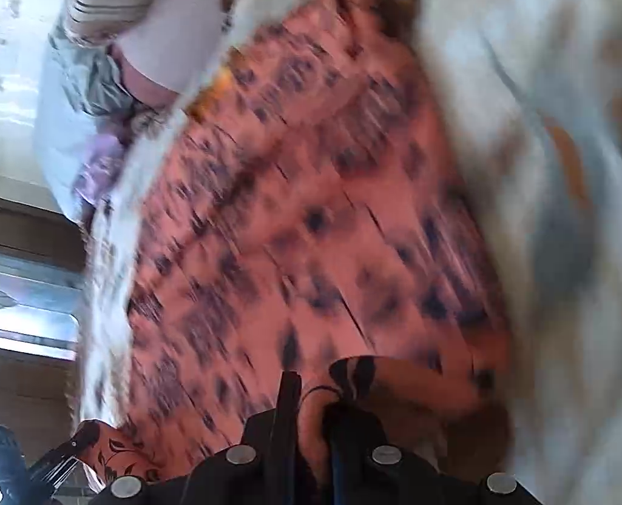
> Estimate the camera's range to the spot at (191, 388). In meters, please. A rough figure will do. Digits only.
0.29
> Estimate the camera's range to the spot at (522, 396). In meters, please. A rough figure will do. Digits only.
0.11
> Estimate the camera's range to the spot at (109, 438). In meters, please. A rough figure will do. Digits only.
0.33
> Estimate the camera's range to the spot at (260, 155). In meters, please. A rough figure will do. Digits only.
0.29
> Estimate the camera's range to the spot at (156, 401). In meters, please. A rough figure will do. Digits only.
0.35
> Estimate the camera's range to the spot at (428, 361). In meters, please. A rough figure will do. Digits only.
0.14
